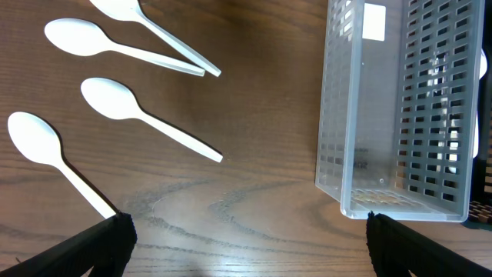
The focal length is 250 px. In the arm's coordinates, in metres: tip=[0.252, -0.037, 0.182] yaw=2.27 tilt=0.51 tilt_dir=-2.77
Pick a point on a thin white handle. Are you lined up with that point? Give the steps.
Thin white handle: pixel (177, 135)
Going straight down, the gripper lands at: (217, 171)
Gap right in the picture ~ -0.044 m
Gap up in the picture ~ 0.041 m
Picture right, in the arm's axes = (cos(yaw), sin(yaw)) = (cos(2.27), sin(2.27)) = (-0.644, 0.765)
Picture up, in the arm's axes = (-sin(yaw), cos(yaw)) = (-0.765, -0.644)
Move = gap right * picture right + gap up * picture up = -0.044 * (-0.644, 0.765) + 0.041 * (-0.765, -0.644) = (-0.003, -0.060) m
Target = tip + move = (0.252, -0.037) + (-0.003, -0.060) = (0.249, -0.097) m
Distance to move = sqrt((-0.003)**2 + (-0.060)**2) = 0.060 m
Lined up (within 0.02 m)? 0.060 >= 0.02, so no
